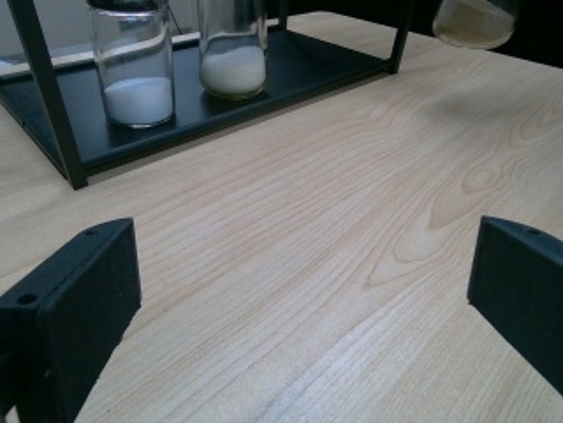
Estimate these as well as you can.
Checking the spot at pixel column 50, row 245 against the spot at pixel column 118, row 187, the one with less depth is the spot at pixel column 50, row 245.
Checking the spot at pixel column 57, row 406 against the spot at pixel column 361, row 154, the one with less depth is the spot at pixel column 57, row 406.
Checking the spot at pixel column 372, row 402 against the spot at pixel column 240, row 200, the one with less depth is the spot at pixel column 372, row 402.
